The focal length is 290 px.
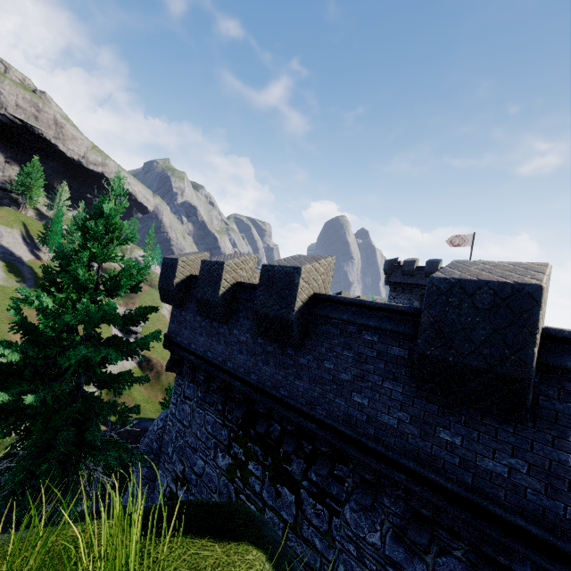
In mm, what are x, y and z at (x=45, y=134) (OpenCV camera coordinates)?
(-52137, -32791, 61906)

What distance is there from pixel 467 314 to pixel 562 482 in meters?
2.24

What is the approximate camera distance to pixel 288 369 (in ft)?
22.2

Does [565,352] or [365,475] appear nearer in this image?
[565,352]

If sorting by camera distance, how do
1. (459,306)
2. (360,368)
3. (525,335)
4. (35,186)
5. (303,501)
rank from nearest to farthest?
1. (525,335)
2. (459,306)
3. (360,368)
4. (303,501)
5. (35,186)

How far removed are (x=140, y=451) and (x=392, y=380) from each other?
1204 centimetres

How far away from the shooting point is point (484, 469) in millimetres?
4035

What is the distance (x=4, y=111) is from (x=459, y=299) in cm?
8497

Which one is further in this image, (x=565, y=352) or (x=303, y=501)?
(x=303, y=501)

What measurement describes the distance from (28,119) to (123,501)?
259 ft

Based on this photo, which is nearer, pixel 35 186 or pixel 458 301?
pixel 458 301

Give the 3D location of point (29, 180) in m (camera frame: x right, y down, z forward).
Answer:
(-51.56, -21.15, 57.59)

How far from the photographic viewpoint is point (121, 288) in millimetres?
9922

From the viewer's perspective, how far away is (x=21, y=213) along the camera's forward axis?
193 ft

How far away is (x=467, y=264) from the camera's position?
485 cm

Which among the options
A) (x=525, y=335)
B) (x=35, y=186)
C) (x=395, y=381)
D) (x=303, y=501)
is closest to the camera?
(x=525, y=335)

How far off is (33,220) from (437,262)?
77879mm

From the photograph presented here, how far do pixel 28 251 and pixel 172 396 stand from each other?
205ft

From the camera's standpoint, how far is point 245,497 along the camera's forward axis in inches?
306

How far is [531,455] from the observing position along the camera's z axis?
3.73m

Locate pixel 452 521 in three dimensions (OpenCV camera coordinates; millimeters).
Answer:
(2694, 3800, 4598)

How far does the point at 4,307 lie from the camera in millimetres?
40000

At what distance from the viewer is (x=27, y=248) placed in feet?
178
